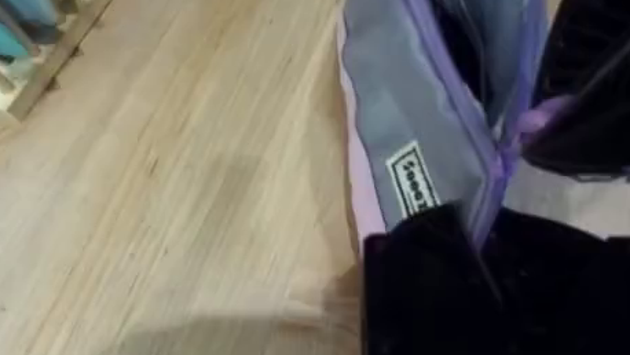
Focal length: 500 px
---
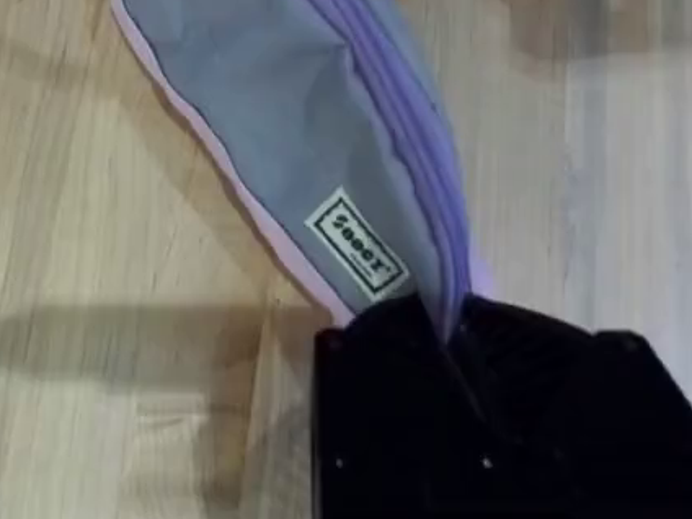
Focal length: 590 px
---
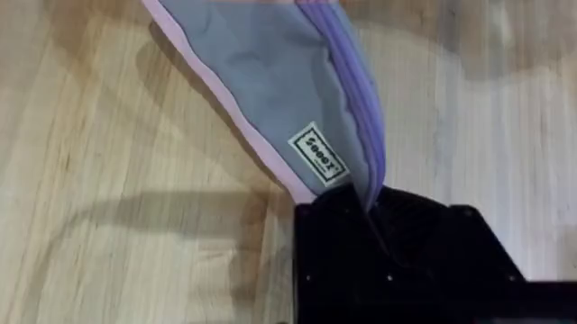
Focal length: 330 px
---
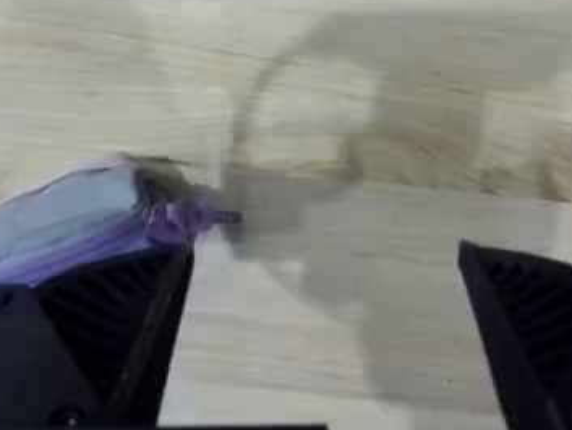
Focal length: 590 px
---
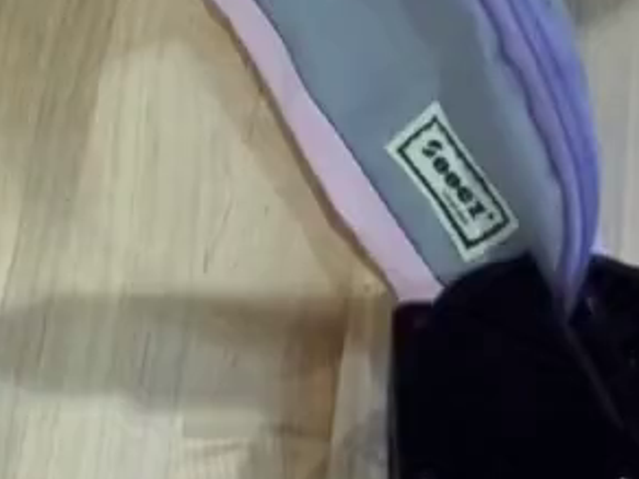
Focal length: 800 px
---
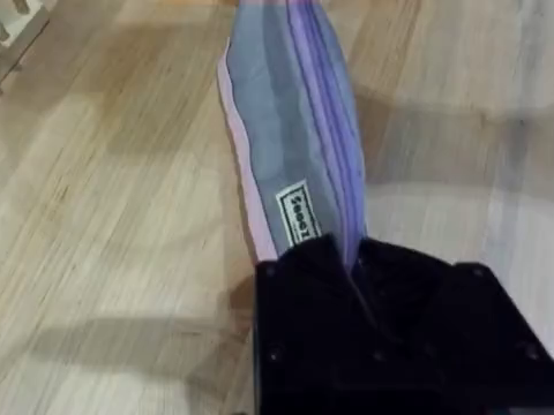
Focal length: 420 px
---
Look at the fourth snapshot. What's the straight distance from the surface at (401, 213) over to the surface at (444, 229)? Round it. 3cm
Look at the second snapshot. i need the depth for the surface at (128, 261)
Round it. 24cm
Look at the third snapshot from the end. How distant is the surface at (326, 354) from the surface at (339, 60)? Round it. 18cm
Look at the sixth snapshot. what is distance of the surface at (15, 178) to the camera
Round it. 27cm
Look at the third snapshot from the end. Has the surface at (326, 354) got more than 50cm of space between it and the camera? no
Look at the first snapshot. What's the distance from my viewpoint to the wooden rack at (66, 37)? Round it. 31cm
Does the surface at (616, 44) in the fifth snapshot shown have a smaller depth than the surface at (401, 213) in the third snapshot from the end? yes
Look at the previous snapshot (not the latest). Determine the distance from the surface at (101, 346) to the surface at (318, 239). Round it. 8cm
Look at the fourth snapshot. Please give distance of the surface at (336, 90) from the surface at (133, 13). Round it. 12cm
